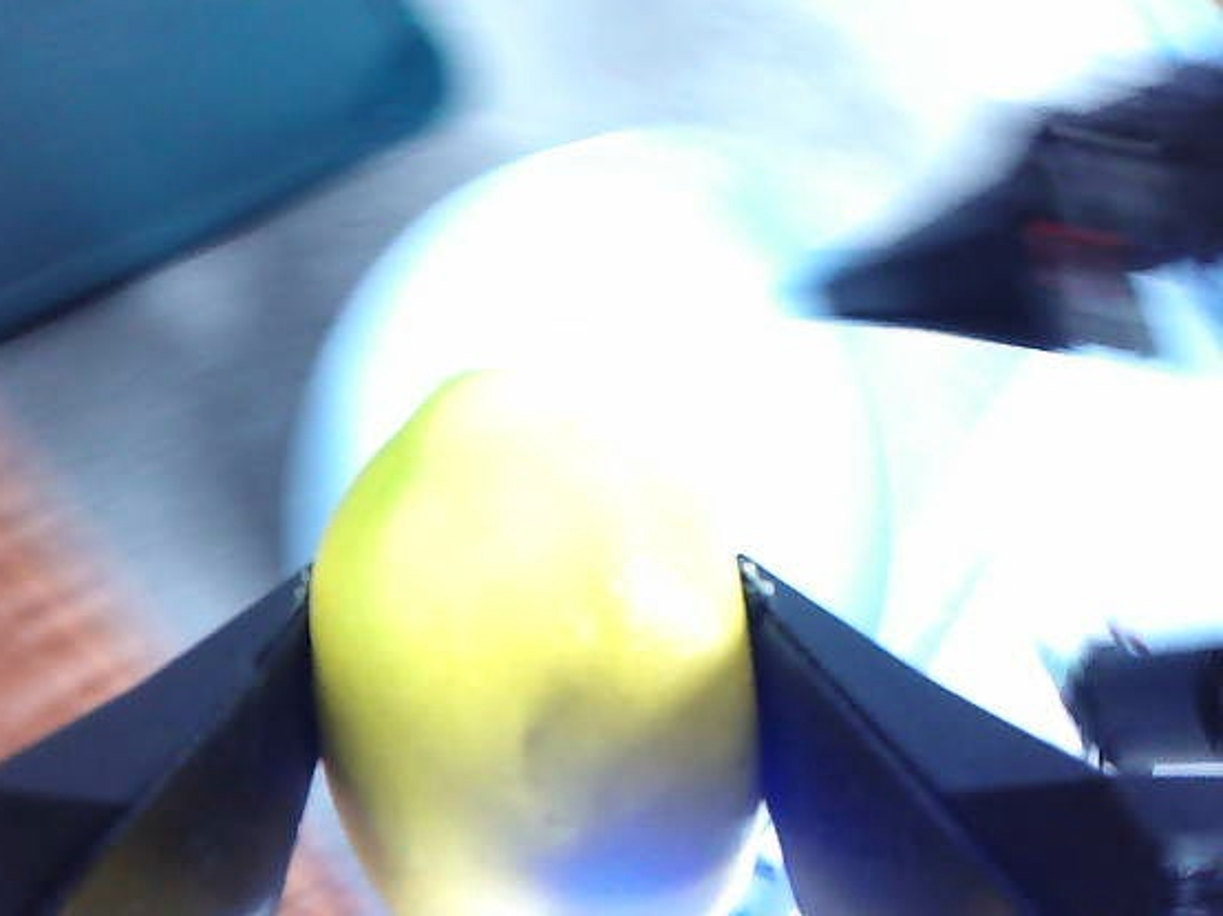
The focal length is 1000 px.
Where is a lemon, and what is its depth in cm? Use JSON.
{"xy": [535, 663], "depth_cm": 9.8}
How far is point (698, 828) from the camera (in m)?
0.104
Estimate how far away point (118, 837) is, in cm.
7.9
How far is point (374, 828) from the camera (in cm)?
10.7
